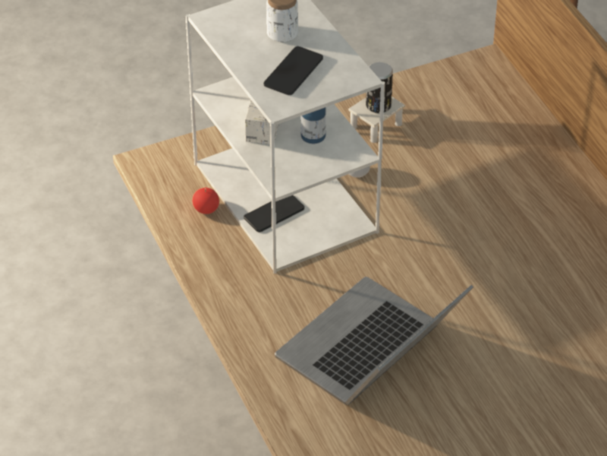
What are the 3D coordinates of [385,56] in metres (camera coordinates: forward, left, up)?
(6.350, -0.281, 0.590)

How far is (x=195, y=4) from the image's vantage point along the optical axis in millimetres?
6556

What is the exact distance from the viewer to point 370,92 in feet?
15.286

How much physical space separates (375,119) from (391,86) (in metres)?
0.096

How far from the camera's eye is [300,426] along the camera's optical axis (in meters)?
4.065

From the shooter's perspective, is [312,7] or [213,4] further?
[213,4]

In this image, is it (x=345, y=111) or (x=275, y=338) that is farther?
(x=345, y=111)

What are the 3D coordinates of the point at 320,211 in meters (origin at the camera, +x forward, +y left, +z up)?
(4.528, -0.042, 0.040)

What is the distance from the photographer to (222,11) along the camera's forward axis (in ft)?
14.232

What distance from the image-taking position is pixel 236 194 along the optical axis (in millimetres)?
4570

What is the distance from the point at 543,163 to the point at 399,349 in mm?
911

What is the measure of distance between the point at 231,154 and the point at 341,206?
334 millimetres

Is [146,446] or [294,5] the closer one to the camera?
[294,5]

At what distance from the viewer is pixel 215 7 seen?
171.10 inches

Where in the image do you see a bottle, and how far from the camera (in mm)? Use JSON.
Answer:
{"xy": [313, 126], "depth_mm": 4317}

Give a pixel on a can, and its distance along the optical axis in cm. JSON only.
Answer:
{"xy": [375, 95], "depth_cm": 465.7}

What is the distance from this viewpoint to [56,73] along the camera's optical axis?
6289 mm

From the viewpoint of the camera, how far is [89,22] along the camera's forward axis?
6.484 m

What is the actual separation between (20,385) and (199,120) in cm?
123.7
